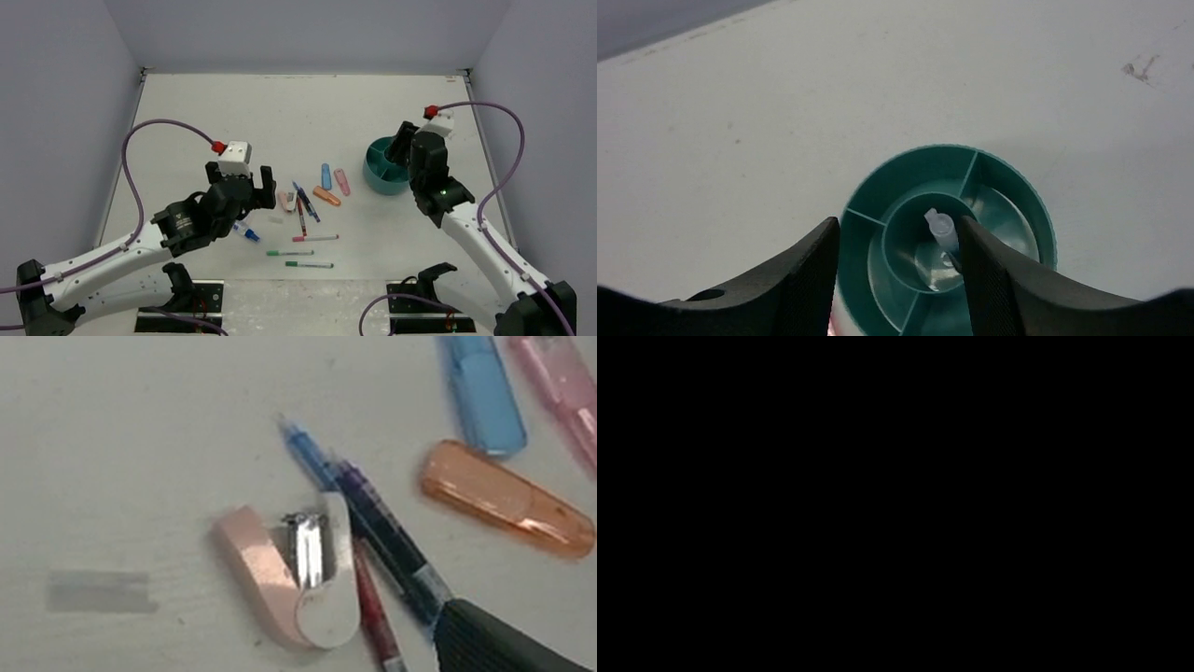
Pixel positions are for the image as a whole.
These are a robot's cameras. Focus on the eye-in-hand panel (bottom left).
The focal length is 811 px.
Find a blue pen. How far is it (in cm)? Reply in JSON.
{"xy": [309, 455], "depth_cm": 35.3}
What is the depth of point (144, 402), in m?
0.35
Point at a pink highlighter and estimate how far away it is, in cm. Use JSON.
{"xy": [569, 395], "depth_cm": 37.7}
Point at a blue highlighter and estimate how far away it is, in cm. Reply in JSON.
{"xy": [476, 368], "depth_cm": 37.1}
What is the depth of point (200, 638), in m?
0.33
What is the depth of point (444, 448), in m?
0.36
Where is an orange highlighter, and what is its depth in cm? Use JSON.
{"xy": [507, 499], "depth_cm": 35.8}
